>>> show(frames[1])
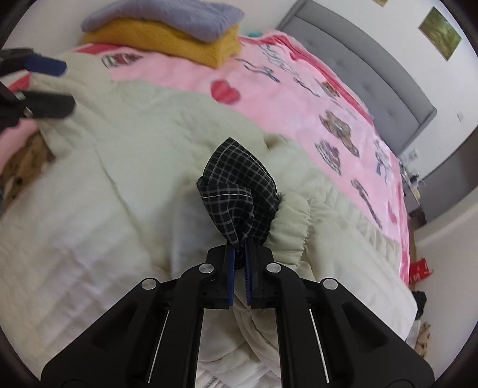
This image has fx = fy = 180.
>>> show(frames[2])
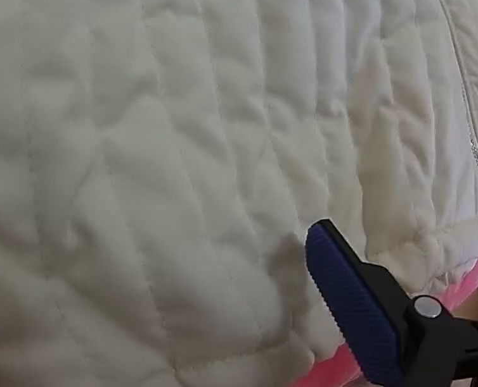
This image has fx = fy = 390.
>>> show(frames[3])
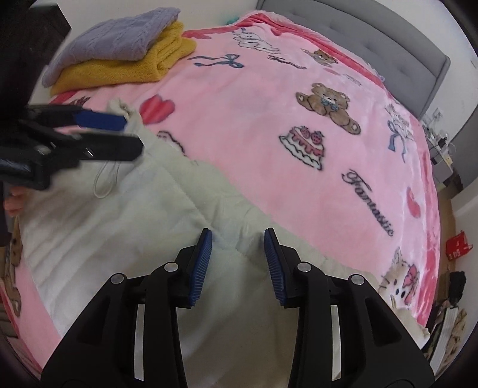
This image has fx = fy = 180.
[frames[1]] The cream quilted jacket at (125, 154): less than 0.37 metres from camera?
yes
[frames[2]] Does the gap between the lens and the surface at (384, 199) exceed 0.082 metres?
yes
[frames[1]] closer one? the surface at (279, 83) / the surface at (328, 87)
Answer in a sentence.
The surface at (279, 83) is in front.
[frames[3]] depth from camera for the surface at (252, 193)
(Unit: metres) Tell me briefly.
Around 0.265 metres.
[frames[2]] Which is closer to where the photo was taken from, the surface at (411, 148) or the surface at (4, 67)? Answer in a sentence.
Pretty sure it's the surface at (4, 67).
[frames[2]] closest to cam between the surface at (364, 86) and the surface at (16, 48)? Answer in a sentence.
That's the surface at (16, 48).
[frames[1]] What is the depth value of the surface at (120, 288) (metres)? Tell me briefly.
Approximately 0.111 metres.
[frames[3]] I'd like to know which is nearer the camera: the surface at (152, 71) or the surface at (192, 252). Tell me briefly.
The surface at (192, 252).
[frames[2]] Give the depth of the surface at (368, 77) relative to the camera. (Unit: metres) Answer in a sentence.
It's roughly 0.149 metres from the lens.
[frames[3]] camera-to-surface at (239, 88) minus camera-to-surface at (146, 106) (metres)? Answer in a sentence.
It's 0.073 metres deeper.
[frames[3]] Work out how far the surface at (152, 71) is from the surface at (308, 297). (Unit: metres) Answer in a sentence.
It comes to 0.486 metres.
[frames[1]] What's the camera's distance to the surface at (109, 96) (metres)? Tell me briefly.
0.178 metres.
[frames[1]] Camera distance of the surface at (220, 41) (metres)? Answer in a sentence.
Its depth is about 0.360 metres.
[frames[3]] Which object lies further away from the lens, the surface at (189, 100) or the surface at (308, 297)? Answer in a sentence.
The surface at (189, 100), it's more distant.
